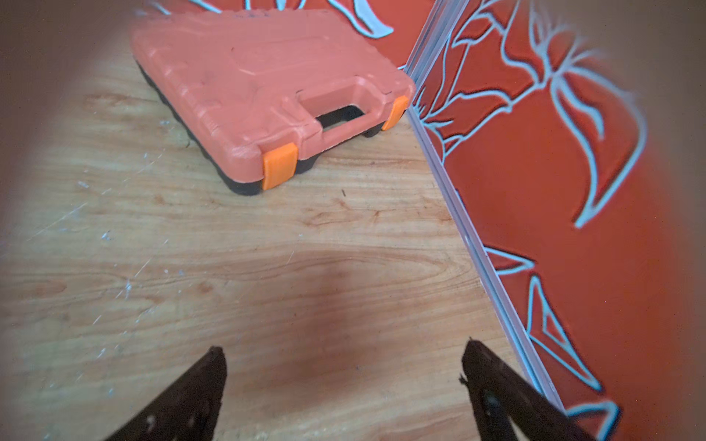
I want the one farther from the camera, the surface at (400, 136) or the surface at (350, 105).

the surface at (400, 136)

What distance separates the surface at (514, 63) from the camera?

around 320 millimetres

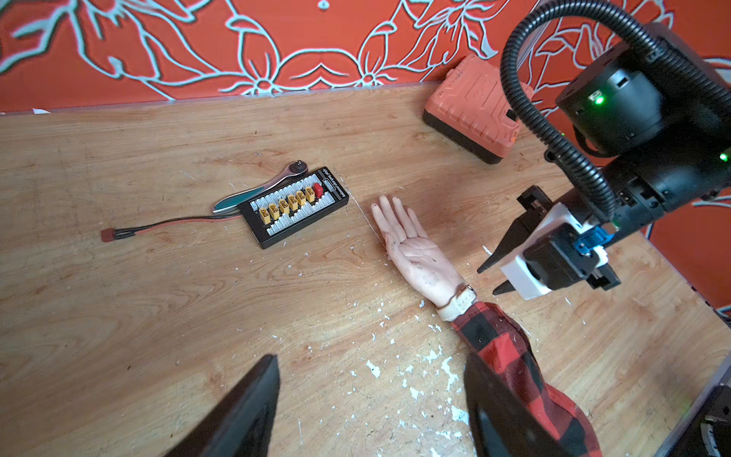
I want the one farther from the camera, the surface at (644, 349) or the surface at (219, 232).

the surface at (644, 349)

What distance separates the surface at (355, 266) from the camera?

around 360 millimetres

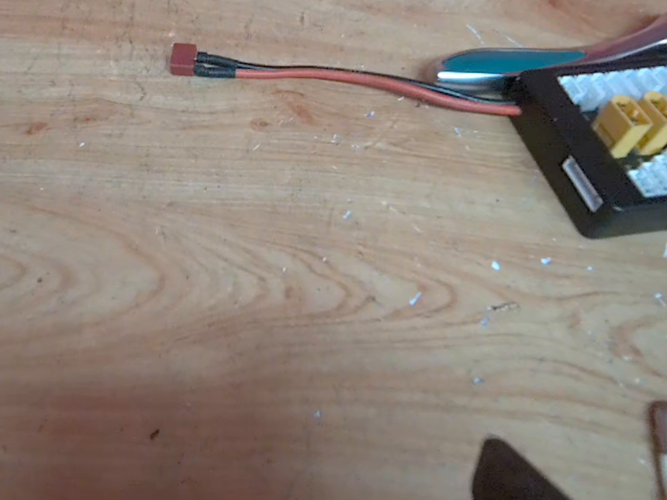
I want the one farther from the camera, the surface at (372, 144) or the surface at (519, 26).

the surface at (519, 26)

What distance separates the surface at (629, 170) from the camera?

around 216 millimetres

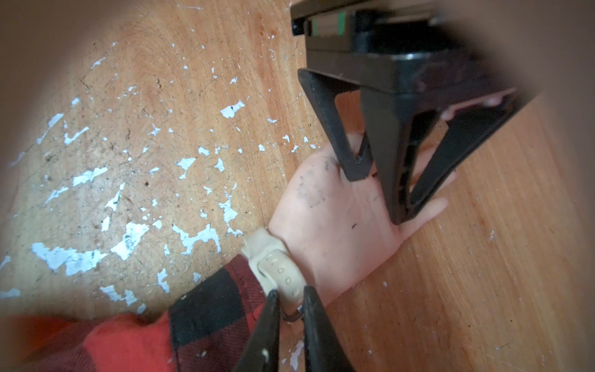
I want the one farther from the camera, the surface at (93, 167) or the surface at (134, 357).

the surface at (93, 167)

What distance separates the surface at (473, 236) from the camera?

around 203 millimetres

